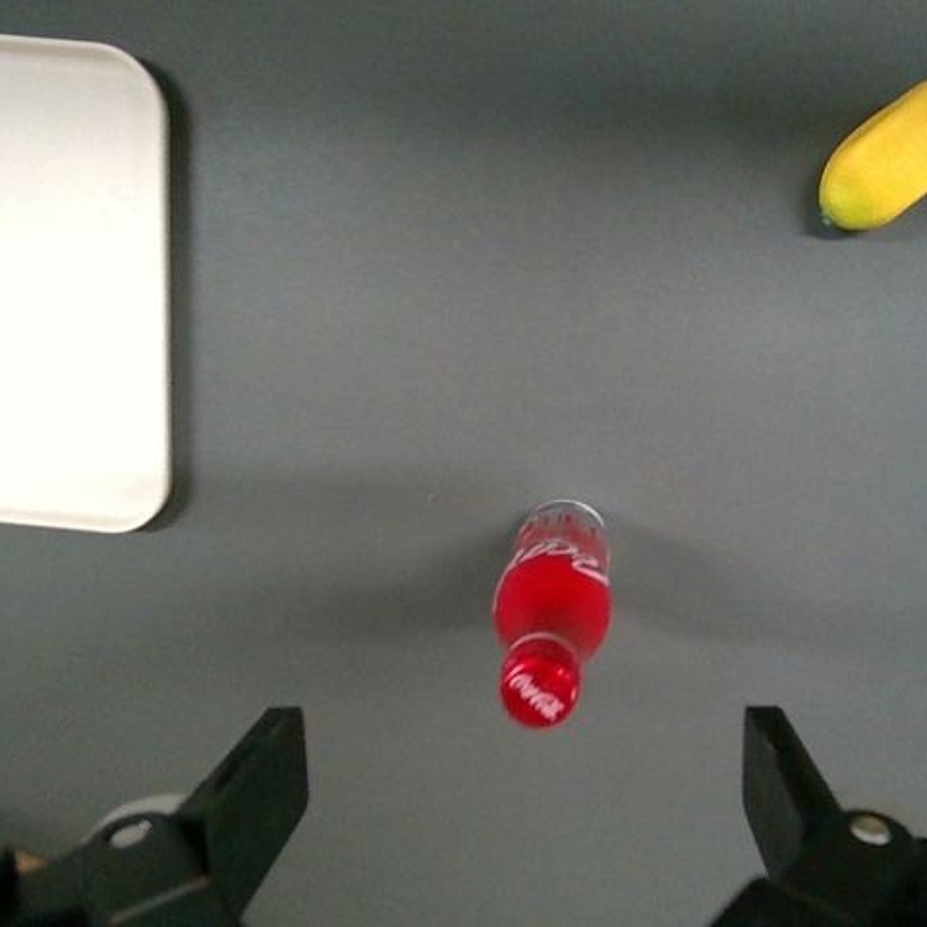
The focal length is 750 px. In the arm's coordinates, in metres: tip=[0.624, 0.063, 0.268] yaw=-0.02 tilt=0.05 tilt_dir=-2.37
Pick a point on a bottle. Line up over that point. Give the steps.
Bottle: pixel (551, 597)
Going straight down, the gripper lands at: (563, 480)
Offset right in the image ≈ -0.001 m
Offset up in the image ≈ -0.022 m
Image right, in the arm's axes = (cos(yaw), sin(yaw)) = (cos(-0.02), sin(-0.02)) = (1.000, -0.020)
Image up, in the arm's axes = (-sin(yaw), cos(yaw)) = (0.020, 1.000)
Move = offset right × image right + offset up × image up = -0.001 × (1.000, -0.020) + (-0.022) × (0.020, 1.000) = (-0.001, -0.022) m
New position = tip + move = (0.624, 0.063) + (-0.001, -0.022) = (0.623, 0.041) m
Distance to move = √((-0.001)² + (-0.022)²) = 0.022 m
Lined up before moving (within 0.02 m)? 0.022 ≥ 0.02, so no
